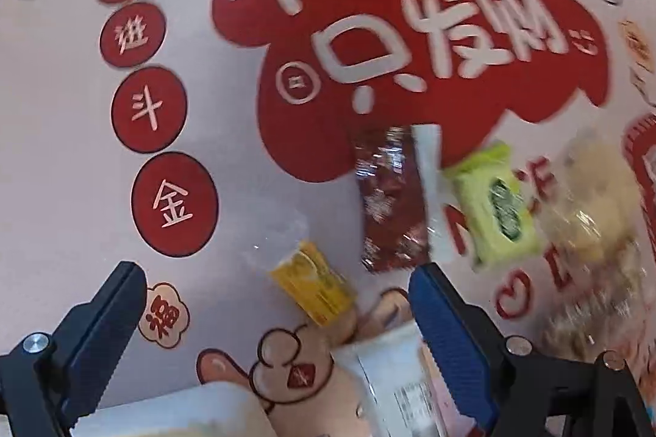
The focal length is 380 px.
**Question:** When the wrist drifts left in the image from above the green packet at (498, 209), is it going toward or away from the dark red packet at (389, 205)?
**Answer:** toward

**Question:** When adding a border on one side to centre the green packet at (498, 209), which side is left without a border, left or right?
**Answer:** left

